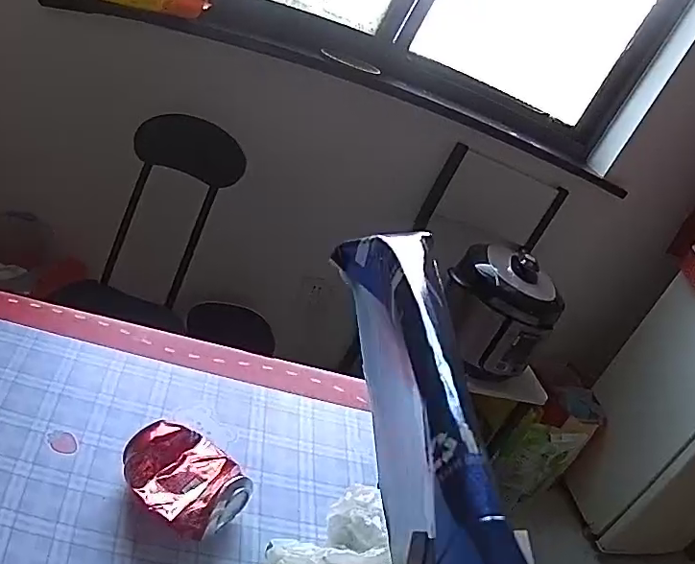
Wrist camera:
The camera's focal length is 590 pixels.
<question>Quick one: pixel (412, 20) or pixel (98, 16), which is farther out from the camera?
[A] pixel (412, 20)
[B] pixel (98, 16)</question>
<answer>A</answer>
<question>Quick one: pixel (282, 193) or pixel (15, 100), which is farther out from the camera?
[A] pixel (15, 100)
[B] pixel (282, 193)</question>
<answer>B</answer>
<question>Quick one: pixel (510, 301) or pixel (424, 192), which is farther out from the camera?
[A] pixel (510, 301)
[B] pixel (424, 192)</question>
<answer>B</answer>
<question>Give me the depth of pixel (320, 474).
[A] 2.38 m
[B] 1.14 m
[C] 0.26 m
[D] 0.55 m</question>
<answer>D</answer>
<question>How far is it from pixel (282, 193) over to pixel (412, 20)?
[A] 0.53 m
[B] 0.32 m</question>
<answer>A</answer>
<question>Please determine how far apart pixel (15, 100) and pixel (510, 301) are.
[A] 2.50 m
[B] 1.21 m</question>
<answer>B</answer>
